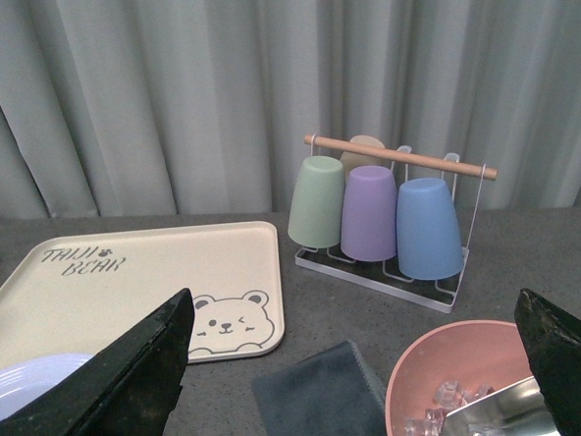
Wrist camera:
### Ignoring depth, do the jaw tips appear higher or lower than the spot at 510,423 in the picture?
higher

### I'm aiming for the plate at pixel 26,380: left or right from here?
left

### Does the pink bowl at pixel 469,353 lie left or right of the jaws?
right

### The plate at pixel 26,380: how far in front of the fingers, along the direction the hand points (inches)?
6.8 inches

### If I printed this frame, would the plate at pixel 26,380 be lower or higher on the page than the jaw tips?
lower

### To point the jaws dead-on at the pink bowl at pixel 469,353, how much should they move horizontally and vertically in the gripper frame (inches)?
5.4 inches to the right, 9.0 inches down

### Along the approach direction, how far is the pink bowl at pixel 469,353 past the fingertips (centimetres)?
17.5 centimetres

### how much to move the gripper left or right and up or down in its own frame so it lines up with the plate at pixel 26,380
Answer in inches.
11.6 inches to the left, 10.6 inches down

